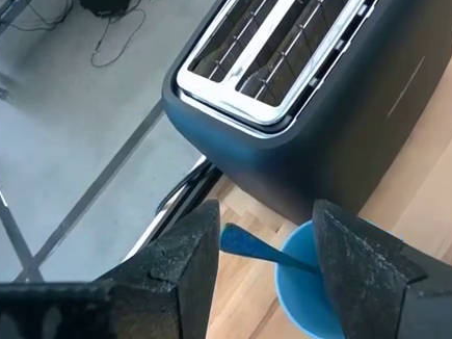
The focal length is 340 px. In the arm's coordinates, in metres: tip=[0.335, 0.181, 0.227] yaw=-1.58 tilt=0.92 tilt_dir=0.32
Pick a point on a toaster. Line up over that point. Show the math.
Toaster: pixel (317, 80)
Where the gripper would land: (353, 294)
Error right in the picture ≈ 0.017 m (measured in the arm's xy plane; from this camera angle, the point appears left of the landing spot)
Error up in the picture ≈ 0.094 m
Picture right, in the arm's axes = (cos(yaw), sin(yaw)) = (cos(-1.58), sin(-1.58)) = (-0.009, -1.000)
Picture up, in the arm's axes = (-sin(yaw), cos(yaw)) = (1.000, -0.009)
Move = error right × picture right + error up × picture up = 0.017 × (-0.009, -1.000) + 0.094 × (1.000, -0.009) = (0.094, -0.018) m
Target = tip + move = (0.335, 0.181) + (0.094, -0.018) = (0.429, 0.163) m
Distance to move = √(0.094² + (-0.018)²) = 0.096 m
Lined up already (within 0.02 m)? 0.096 ≥ 0.02, so no
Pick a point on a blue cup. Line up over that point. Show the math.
Blue cup: pixel (317, 296)
Where the gripper would land: (353, 294)
Error right in the picture ≈ -0.020 m
Error up in the picture ≈ -0.007 m
Picture right, in the arm's axes = (cos(yaw), sin(yaw)) = (cos(-1.58), sin(-1.58)) = (-0.009, -1.000)
Picture up, in the arm's axes = (-sin(yaw), cos(yaw)) = (1.000, -0.009)
Move = error right × picture right + error up × picture up = -0.020 × (-0.009, -1.000) + (-0.007) × (1.000, -0.009) = (-0.007, 0.020) m
Target = tip + move = (0.335, 0.181) + (-0.007, 0.020) = (0.328, 0.201) m
Distance to move = √((-0.007)² + 0.020²) = 0.021 m
Lined up already (within 0.02 m)? 0.021 ≥ 0.02, so no
